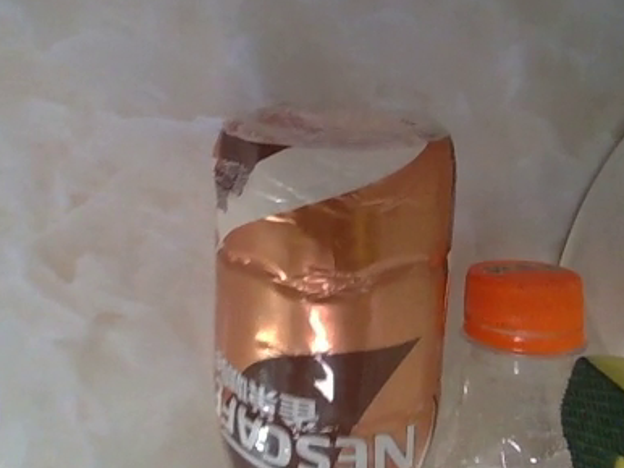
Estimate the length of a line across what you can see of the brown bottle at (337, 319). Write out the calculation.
True size ~ 5.2 cm
Edges: (215, 319), (445, 319)
Size in pixels = 445 - 215 = 230 px
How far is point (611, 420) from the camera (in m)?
0.082
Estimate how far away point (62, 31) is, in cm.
17.7
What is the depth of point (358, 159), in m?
0.129
